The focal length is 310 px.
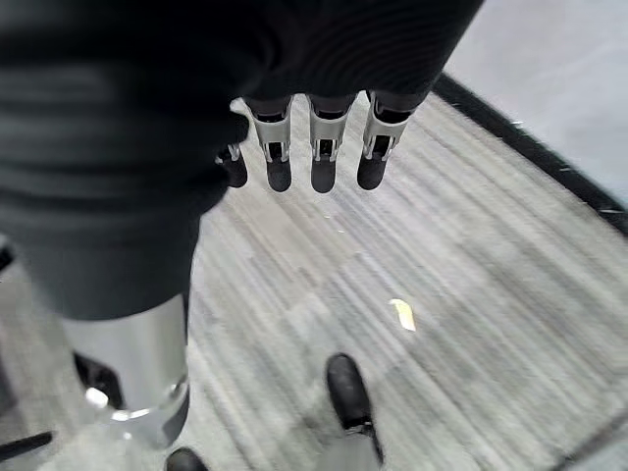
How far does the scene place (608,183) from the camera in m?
0.541

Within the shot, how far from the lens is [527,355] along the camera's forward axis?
1.808 ft

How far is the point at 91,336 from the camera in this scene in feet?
0.214

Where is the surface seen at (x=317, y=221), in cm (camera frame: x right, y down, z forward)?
(4.5, -6.5, 67.7)

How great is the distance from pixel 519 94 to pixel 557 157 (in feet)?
0.466

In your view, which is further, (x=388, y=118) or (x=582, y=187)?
(x=582, y=187)

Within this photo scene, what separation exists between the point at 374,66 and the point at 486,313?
0.621m

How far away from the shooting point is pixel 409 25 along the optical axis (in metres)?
0.073

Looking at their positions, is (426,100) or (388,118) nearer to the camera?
(388,118)

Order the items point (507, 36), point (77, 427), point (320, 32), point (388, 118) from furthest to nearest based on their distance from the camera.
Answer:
point (77, 427), point (507, 36), point (388, 118), point (320, 32)

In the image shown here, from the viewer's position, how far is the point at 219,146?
6.5 centimetres

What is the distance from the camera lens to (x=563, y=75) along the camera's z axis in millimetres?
493

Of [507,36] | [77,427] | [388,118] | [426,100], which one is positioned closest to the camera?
[388,118]

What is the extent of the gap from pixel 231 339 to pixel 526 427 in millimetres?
549

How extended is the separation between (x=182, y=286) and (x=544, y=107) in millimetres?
726

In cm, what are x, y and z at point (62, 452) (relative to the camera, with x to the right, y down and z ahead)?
(-46.2, 39.9, 60.6)

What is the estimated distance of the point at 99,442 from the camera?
1.979 ft

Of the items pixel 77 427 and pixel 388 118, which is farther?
pixel 77 427

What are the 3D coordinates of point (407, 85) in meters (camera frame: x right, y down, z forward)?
(0.035, -0.051, 0.096)

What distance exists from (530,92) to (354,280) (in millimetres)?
468

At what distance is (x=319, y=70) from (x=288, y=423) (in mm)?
614

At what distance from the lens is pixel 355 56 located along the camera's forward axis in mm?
77

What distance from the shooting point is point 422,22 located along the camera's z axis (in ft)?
0.242
